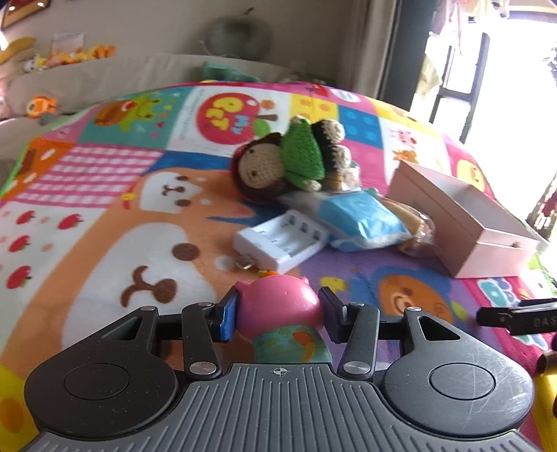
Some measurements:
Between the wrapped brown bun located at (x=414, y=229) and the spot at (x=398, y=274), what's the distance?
Approximately 4.6cm.
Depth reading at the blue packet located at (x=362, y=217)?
Approximately 21.2cm.
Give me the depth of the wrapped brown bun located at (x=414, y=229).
Approximately 23.0cm.
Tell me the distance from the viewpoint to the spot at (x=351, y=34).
Approximately 78.4cm.
